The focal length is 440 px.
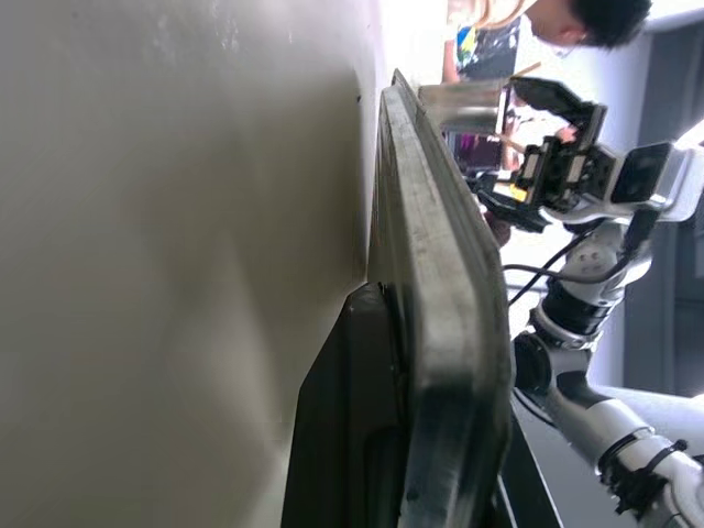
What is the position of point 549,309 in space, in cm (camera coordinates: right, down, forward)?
(20.1, 4.5, 43.9)

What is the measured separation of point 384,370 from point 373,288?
0.02 metres

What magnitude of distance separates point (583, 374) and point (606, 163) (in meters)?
0.23

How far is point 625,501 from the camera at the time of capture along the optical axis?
0.38 m

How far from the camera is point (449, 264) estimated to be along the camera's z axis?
0.06m

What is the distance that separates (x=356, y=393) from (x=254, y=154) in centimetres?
5.5

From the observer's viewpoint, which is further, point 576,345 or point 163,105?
point 576,345

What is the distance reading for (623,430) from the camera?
39.9 centimetres

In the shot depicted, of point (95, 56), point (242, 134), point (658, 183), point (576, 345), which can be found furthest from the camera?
point (576, 345)

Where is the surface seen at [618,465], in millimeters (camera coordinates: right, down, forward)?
(241, 182, 387)

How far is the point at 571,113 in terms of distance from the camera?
1.172 ft

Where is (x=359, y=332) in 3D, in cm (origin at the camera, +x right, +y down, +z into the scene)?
(0.1, 1.1, 7.1)

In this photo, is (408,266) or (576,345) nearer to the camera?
(408,266)

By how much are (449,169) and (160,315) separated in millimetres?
56

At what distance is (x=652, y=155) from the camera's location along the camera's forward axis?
30.7 centimetres

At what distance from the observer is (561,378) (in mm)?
446

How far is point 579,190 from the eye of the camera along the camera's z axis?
355 millimetres

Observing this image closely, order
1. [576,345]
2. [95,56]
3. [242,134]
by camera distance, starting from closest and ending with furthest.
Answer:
1. [95,56]
2. [242,134]
3. [576,345]

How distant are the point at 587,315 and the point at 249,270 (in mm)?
405

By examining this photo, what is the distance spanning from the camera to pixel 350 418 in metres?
0.06

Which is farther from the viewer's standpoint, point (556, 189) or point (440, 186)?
point (556, 189)

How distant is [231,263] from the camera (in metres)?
0.09

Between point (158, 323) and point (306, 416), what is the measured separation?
28mm
